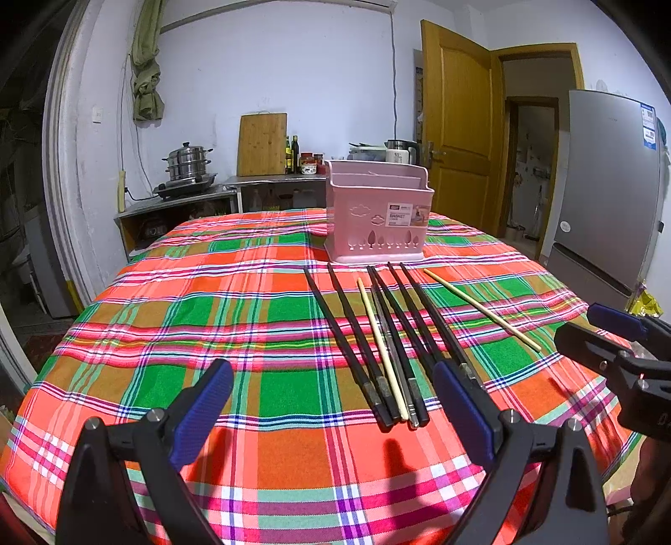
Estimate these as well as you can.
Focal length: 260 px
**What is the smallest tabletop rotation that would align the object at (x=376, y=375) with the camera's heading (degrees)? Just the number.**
14

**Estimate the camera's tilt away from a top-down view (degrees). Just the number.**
63

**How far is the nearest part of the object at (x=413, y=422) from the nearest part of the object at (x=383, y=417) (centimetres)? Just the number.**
1.0

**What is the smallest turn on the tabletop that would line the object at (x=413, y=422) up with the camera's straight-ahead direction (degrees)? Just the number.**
2

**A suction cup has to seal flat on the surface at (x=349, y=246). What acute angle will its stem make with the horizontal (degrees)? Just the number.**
2

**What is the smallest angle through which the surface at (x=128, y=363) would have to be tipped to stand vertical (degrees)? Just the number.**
90

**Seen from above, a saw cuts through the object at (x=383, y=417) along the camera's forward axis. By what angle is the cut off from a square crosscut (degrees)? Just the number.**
58

